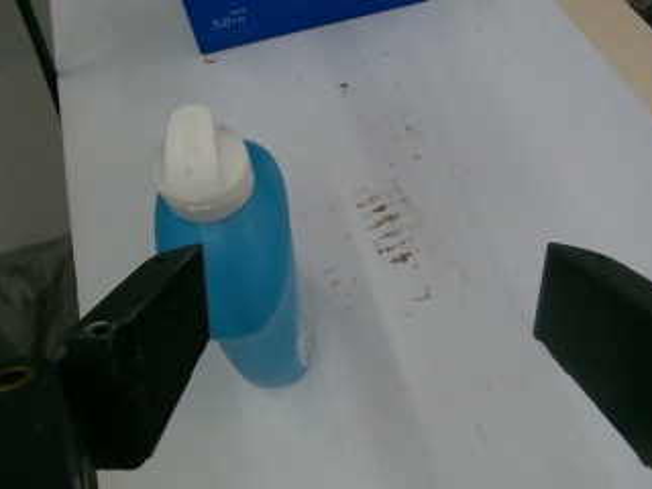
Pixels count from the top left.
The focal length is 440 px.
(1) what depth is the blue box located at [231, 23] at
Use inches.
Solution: 16.2 inches
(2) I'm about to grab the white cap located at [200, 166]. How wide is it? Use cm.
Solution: 3.3 centimetres
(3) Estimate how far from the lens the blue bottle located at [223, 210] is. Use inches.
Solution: 5.8 inches
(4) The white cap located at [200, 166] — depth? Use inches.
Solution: 5.5 inches
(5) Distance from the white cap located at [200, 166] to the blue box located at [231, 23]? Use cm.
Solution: 33.1 centimetres
